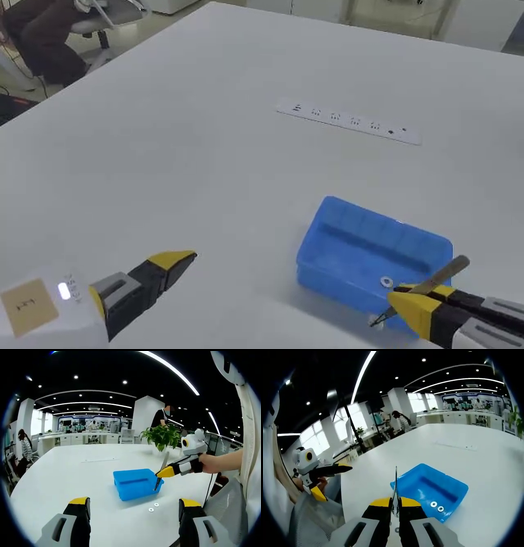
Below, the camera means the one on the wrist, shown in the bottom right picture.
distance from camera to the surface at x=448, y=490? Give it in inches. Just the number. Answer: 7.0
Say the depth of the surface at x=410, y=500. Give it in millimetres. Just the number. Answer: 88
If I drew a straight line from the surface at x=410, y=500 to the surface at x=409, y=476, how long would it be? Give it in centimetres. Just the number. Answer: 16.5
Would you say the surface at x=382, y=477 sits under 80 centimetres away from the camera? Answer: yes
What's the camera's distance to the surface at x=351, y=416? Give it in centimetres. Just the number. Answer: 350.5
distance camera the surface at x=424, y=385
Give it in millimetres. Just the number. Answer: 3473
